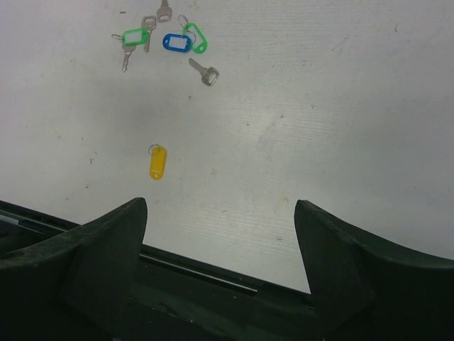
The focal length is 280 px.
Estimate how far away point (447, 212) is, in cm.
28.3
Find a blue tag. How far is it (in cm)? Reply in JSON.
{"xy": [171, 38], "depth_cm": 39.7}
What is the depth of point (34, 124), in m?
0.498
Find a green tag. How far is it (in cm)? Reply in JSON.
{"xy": [135, 37], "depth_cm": 41.9}
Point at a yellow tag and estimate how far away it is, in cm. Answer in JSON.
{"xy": [158, 153], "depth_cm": 40.5}
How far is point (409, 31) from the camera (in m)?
0.294
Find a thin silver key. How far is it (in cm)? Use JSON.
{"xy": [210, 74], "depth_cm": 37.6}
